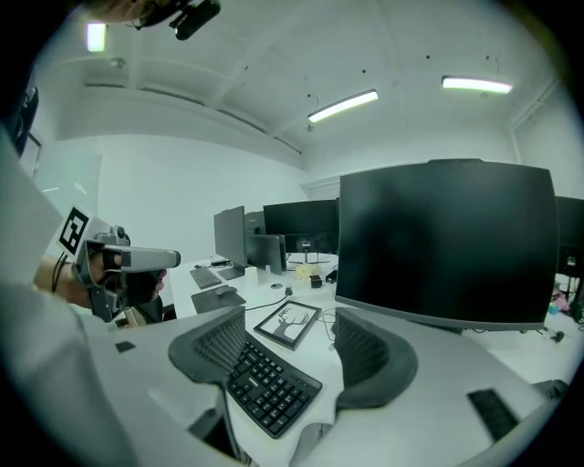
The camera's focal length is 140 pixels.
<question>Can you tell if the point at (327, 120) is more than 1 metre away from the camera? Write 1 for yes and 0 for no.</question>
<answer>1</answer>
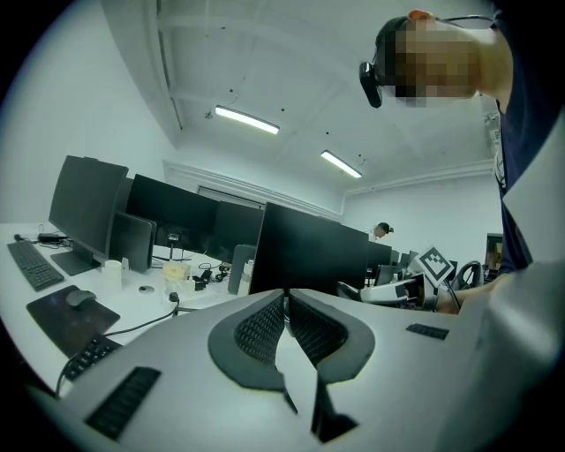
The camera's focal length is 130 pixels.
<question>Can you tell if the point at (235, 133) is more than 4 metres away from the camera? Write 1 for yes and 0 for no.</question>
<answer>0</answer>
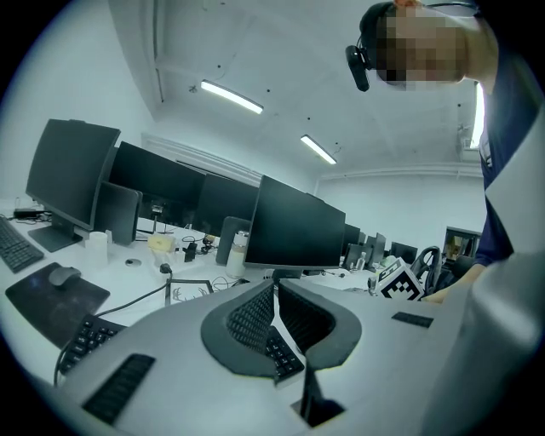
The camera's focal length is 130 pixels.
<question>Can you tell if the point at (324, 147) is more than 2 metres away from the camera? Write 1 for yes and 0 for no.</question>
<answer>1</answer>
